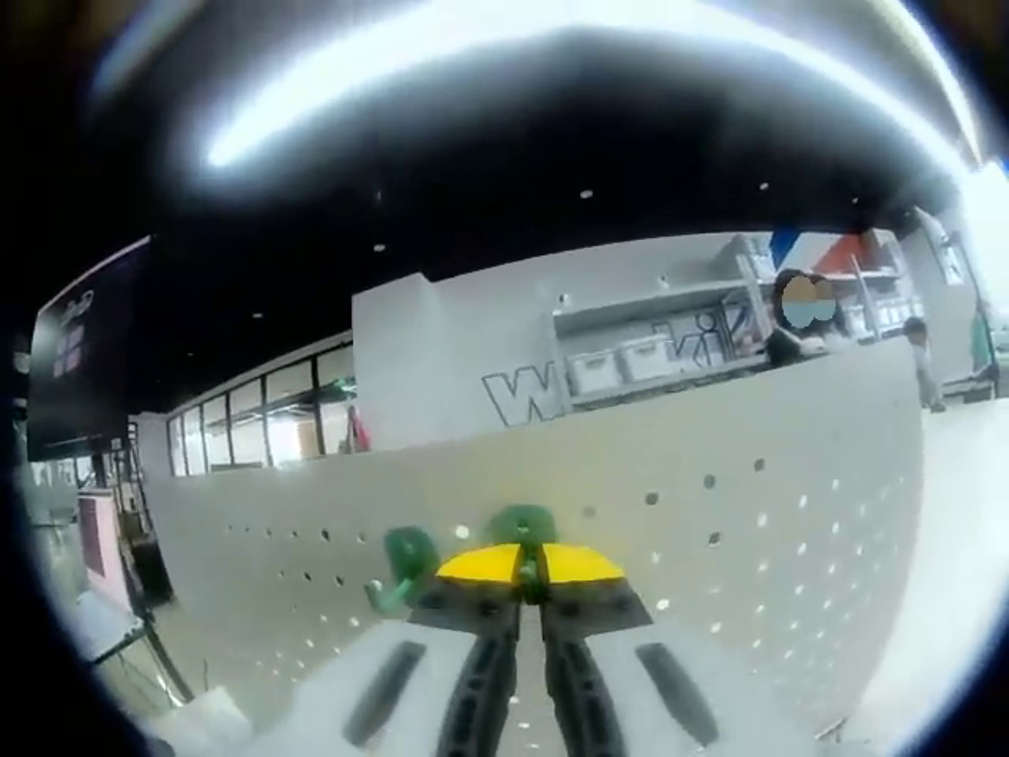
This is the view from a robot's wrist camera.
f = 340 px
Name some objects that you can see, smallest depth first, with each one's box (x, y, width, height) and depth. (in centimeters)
white storage bin: [620, 336, 55, 46], 195.8 cm
white shelf: [572, 355, 196, 52], 198.3 cm
white storage bin: [568, 350, 55, 44], 201.7 cm
white shelf: [553, 279, 193, 57], 209.2 cm

